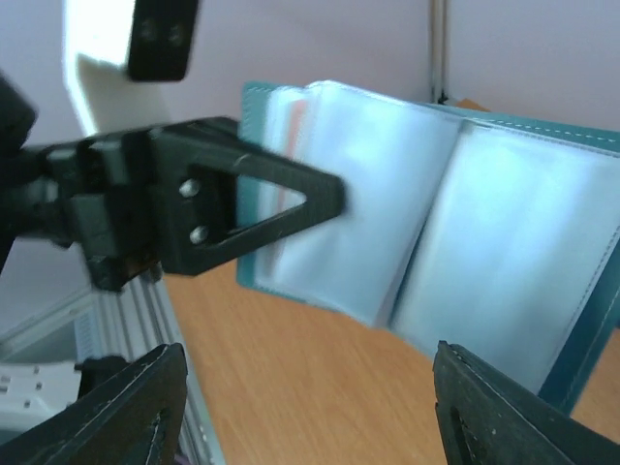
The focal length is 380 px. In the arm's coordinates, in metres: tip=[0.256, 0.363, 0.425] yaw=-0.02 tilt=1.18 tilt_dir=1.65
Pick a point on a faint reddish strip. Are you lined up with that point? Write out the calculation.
Faint reddish strip: pixel (298, 118)
Going straight down, the gripper lands: below the image
Error right in the image ≈ -0.003 m
Error up in the image ≈ 0.096 m
Image right, in the arm's axes = (cos(yaw), sin(yaw)) = (cos(-0.02), sin(-0.02)) = (1.000, -0.020)
Image up, in the arm's axes = (-sin(yaw), cos(yaw)) = (0.020, 1.000)
Move = error right × image right + error up × image up = -0.003 × (1.000, -0.020) + 0.096 × (0.020, 1.000) = (-0.001, 0.096) m
Goal = tip + move = (0.256, 0.363) + (-0.001, 0.096) = (0.255, 0.459) m
Length of the move = √((-0.001)² + 0.096²) = 0.096 m
Lined up (within 0.02 m)? 0.096 ≥ 0.02, so no
